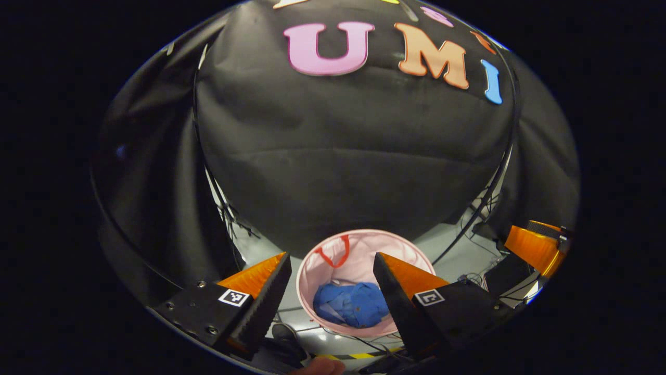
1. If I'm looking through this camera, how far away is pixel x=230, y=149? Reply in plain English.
I'd say 52.1 cm.
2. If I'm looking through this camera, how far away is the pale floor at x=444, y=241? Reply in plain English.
I'd say 92.1 cm.
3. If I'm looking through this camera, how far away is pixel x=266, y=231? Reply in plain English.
I'd say 76.5 cm.
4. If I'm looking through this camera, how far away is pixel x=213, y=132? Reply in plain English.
I'd say 47.7 cm.
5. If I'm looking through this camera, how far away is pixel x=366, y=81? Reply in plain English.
I'd say 42.0 cm.
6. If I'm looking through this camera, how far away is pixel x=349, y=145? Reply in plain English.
I'd say 54.1 cm.
